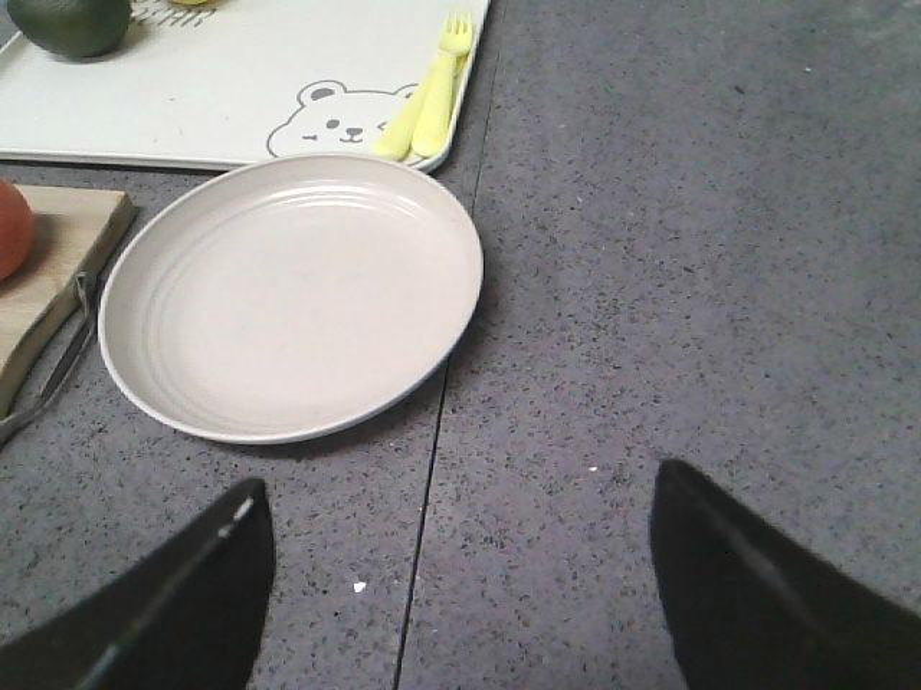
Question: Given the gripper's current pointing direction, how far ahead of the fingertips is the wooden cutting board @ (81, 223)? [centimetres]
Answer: Something like 31.9 centimetres.

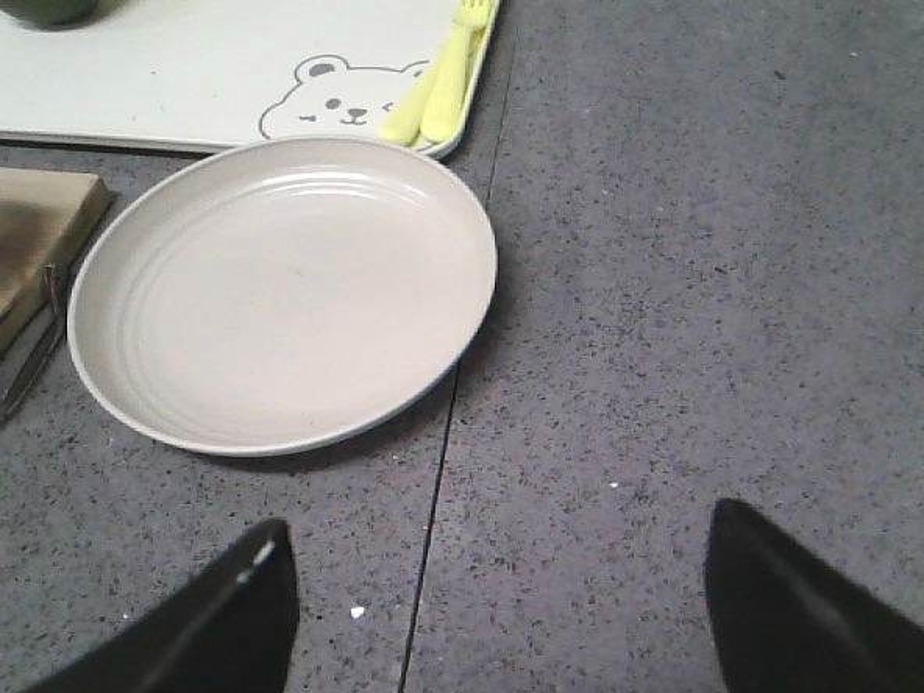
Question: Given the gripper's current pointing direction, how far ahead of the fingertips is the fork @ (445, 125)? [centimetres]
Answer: Something like 36.8 centimetres.

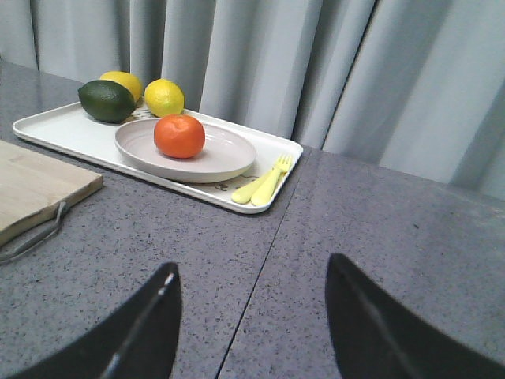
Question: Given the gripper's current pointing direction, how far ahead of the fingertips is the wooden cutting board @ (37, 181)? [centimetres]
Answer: Something like 29.3 centimetres.

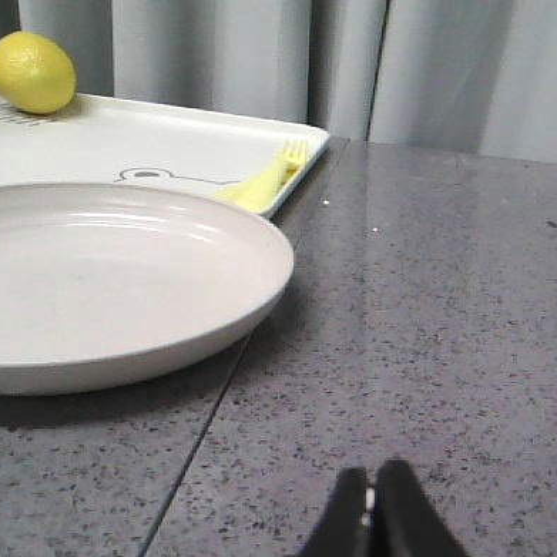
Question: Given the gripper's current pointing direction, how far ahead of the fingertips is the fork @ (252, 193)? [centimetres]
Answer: Something like 36.2 centimetres.

